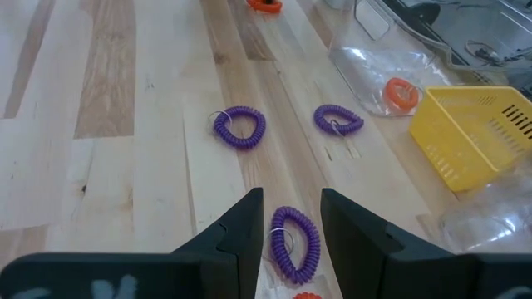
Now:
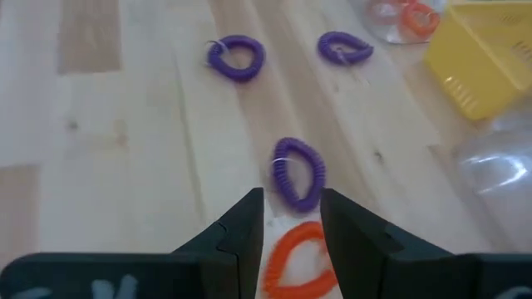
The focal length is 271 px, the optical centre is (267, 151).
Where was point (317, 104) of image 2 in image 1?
[313, 172]
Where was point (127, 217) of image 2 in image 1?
hidden
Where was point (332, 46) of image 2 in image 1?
[326, 118]
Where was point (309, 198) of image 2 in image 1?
[304, 269]
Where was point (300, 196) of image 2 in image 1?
[295, 267]
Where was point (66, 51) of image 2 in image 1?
[84, 115]
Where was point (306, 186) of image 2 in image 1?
[301, 257]
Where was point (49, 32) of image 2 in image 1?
[71, 98]
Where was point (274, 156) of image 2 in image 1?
[272, 226]
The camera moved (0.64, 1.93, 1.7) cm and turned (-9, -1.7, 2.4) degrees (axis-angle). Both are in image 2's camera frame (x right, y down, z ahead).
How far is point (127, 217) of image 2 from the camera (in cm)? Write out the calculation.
In image 1: hidden, so can't triangulate
Depth ≈ 16.3 cm
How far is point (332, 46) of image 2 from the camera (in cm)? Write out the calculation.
In image 1: (326, 118)
Lens distortion: small
Corrected for the turn = (326, 118) rotated by (9, 1.7, -2.4) degrees = (334, 70)
Parallax in y = 70 - 46 = 24 px
Pixels from centre = 70 - 151 = -81 px
Depth = (focal length * move down - pixels from centre * move ahead) / parallax = (271 * 1.93 - (-81) * 1.7) / 24 = (523.03 - (-137.7)) / 24 = 660.73 / 24 = 27.5 cm
